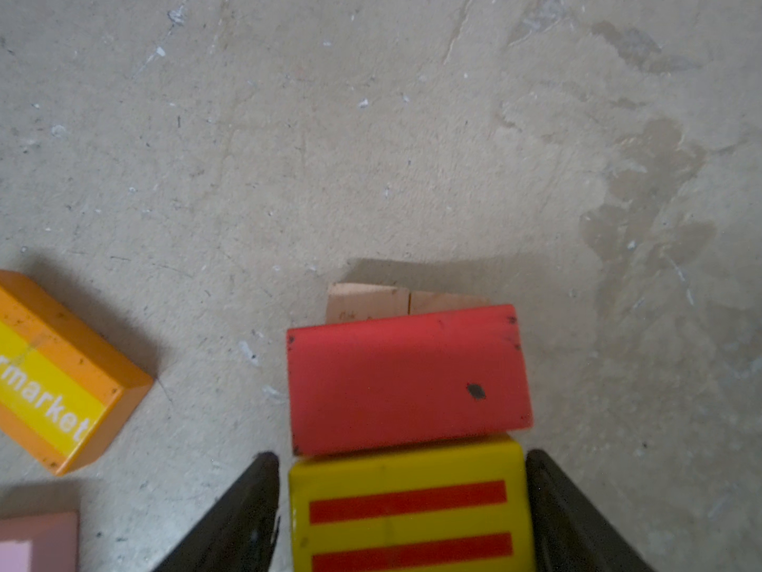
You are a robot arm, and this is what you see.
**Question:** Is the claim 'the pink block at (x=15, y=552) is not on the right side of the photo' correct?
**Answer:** yes

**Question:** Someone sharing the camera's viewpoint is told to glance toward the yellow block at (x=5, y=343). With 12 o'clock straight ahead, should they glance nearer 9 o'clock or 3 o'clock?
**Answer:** 9 o'clock

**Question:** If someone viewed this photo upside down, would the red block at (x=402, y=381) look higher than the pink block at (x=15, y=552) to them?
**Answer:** no

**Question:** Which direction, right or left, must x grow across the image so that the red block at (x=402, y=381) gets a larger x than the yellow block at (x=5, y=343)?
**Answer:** right

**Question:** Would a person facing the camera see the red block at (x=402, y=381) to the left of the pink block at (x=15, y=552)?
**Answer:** yes

